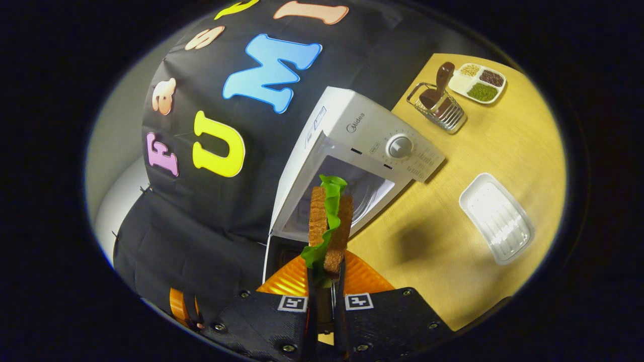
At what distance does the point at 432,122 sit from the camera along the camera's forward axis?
0.993ft

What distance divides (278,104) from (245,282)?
4.443ft

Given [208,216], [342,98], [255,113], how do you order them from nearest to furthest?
[342,98] < [255,113] < [208,216]

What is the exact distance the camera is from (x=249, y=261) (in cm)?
86.2

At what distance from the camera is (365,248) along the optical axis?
15.81 inches

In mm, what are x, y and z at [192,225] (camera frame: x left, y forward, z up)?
(942, 842, -343)

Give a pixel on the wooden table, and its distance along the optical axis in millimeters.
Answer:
(442, 251), 203 millimeters

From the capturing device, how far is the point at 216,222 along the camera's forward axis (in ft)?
2.75

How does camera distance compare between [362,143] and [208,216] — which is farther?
[208,216]

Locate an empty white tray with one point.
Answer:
(498, 217)

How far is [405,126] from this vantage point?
7.91 inches

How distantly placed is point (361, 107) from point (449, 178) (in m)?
0.23

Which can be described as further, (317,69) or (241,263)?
(241,263)

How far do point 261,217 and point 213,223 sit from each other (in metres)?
0.39

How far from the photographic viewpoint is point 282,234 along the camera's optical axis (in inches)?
15.44

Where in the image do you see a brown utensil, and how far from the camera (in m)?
(439, 102), 0.191 m

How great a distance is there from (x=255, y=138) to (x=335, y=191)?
1.842ft

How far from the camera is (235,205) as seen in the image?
30.50 inches

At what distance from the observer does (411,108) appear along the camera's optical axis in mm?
383

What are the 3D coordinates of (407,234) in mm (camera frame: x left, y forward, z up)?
(-182, 297, -121)
